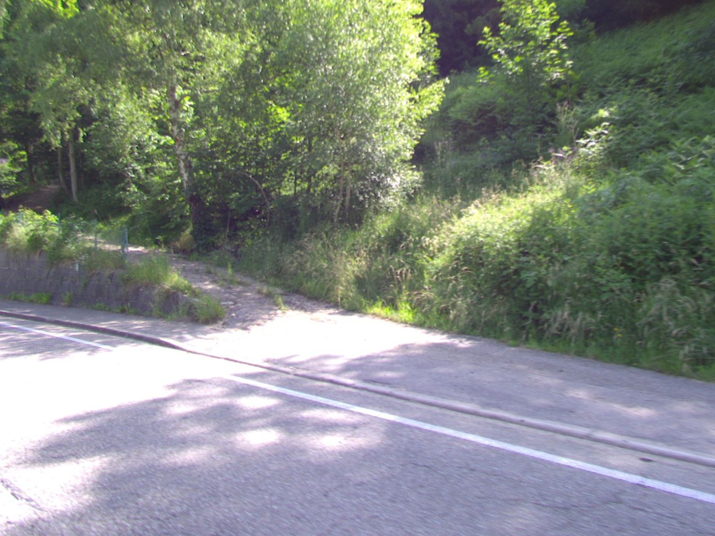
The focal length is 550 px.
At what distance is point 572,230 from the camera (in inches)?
364

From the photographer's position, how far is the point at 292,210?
17.1 m

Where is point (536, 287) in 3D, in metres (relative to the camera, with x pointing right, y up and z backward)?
(2.79, -0.29, -8.75)

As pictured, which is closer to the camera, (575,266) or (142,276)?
(575,266)

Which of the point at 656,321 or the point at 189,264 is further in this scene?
the point at 189,264

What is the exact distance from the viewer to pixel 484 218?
35.2 ft

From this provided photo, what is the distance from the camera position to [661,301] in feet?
23.9

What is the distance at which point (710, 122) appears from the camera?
1244 centimetres

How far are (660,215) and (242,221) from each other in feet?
44.2

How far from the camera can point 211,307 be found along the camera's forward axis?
10.6 metres

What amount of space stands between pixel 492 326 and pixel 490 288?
777mm

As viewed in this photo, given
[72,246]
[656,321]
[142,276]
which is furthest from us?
[72,246]

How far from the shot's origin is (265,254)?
50.9 ft

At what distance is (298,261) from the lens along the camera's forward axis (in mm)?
14079

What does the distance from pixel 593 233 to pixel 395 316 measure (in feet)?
12.6

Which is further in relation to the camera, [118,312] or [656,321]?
[118,312]

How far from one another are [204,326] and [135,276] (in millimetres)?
3704

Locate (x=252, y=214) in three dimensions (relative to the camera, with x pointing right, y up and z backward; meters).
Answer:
(-3.63, 1.80, -19.01)

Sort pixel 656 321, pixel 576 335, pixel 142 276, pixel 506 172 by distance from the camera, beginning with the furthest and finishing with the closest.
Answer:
pixel 506 172 → pixel 142 276 → pixel 576 335 → pixel 656 321

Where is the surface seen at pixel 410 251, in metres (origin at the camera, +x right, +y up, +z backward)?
(1.19, 0.38, -12.58)

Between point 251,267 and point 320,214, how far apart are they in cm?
244

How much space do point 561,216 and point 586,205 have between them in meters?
0.77

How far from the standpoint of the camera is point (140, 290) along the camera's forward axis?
12581 mm
